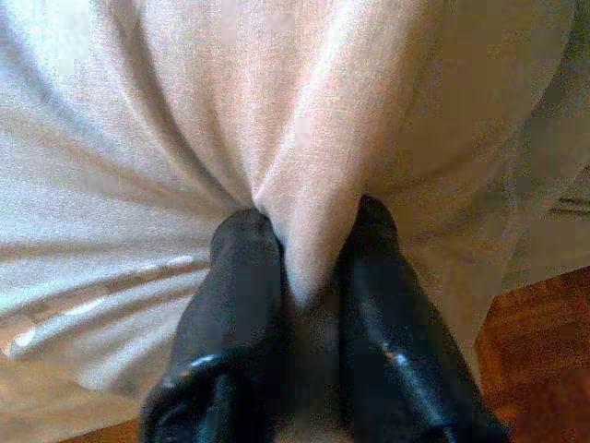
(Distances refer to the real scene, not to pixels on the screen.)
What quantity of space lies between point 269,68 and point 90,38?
0.038 metres

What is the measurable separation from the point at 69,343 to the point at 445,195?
0.125m

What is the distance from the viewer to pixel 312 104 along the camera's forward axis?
0.063 m

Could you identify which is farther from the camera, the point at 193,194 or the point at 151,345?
the point at 151,345

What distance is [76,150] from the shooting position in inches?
3.48

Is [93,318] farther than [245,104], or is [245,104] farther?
[93,318]

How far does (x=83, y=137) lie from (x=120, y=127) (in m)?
0.012

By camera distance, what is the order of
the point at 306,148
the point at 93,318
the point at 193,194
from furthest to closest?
the point at 93,318 → the point at 193,194 → the point at 306,148

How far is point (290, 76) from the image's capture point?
6.8 cm

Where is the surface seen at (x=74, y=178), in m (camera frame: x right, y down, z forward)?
(-0.057, -0.010, 0.093)

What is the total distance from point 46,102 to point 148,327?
0.221 feet

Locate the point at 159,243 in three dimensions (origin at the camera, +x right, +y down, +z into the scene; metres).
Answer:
(-0.038, 0.007, 0.101)

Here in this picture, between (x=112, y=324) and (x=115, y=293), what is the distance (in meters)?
0.012

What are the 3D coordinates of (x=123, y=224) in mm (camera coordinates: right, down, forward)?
(-46, 2, 98)

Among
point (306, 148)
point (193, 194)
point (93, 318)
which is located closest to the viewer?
point (306, 148)

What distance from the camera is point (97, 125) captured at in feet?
0.274

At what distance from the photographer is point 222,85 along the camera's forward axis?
75 millimetres

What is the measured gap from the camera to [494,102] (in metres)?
0.095

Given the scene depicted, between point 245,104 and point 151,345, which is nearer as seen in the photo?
point 245,104

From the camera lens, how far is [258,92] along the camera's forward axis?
7.2cm

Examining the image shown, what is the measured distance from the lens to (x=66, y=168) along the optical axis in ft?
0.300

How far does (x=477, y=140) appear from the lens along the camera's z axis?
0.329 feet
